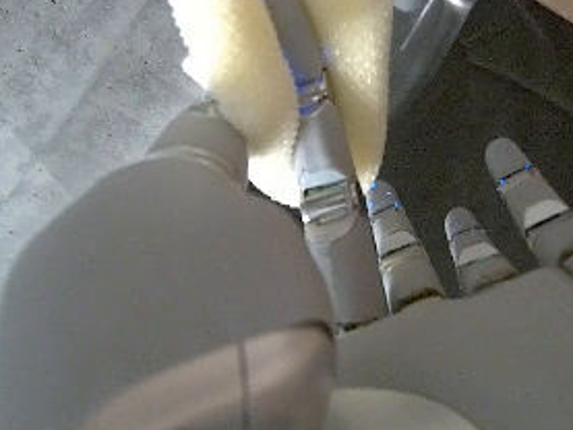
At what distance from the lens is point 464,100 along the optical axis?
0.554 metres

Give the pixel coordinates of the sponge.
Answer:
(230, 11)

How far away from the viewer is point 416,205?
0.558m

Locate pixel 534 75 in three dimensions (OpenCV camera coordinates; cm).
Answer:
(29.1, -15.0, 49.5)

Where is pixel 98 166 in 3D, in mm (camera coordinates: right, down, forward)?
(-360, -91, 966)

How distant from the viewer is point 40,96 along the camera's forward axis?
84.2cm

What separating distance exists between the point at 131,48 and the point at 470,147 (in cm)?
60.8

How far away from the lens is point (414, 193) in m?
0.565

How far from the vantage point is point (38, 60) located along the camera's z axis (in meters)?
0.805

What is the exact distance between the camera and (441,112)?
0.573m

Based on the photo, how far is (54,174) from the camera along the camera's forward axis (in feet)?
3.114

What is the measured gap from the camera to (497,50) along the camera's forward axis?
0.539 m

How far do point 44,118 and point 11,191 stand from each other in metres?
0.161

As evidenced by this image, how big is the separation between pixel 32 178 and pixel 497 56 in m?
0.844
